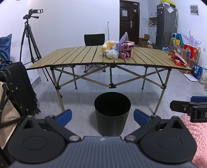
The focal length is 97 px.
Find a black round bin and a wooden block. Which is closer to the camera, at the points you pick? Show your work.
Black round bin: pixel (112, 113), depth ≈ 73.4 cm
Wooden block: pixel (132, 52), depth ≈ 55.6 cm
Comparison: 55.6 < 73.4
Closer to the camera: wooden block
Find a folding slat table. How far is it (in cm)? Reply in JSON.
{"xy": [77, 57], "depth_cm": 60.4}
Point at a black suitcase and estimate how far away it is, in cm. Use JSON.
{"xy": [22, 87], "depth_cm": 57.9}
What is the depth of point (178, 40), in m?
1.857
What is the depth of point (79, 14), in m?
1.631
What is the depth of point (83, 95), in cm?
105.4
